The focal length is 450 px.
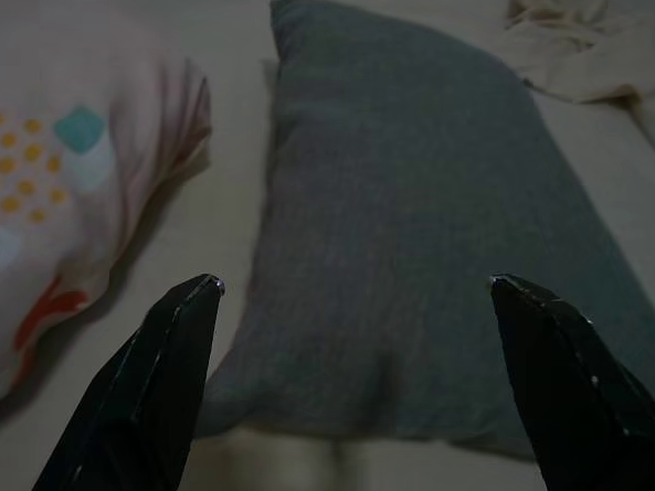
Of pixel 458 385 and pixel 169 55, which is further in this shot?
pixel 169 55

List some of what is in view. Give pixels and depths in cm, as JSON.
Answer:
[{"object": "grey pillow", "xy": [410, 231], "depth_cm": 22.6}]

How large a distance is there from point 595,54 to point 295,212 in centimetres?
69.8

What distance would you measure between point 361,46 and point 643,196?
1.185ft

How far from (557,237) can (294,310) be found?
0.523 ft

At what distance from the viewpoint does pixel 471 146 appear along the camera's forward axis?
0.29m

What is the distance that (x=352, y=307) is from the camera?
19.8 cm

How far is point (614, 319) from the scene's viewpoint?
0.772 feet

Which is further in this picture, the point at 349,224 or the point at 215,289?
the point at 349,224

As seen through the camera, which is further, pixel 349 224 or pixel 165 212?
pixel 165 212

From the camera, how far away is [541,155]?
30.6cm

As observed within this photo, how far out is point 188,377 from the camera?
0.09 m

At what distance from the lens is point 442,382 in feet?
0.65

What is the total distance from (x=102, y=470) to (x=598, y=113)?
71.2 cm

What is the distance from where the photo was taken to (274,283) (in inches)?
8.40

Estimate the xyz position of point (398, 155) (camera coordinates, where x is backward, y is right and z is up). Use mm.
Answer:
(-263, 41, 53)

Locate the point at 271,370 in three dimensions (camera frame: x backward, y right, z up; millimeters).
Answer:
(-188, -23, -52)

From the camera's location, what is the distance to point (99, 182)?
0.748ft
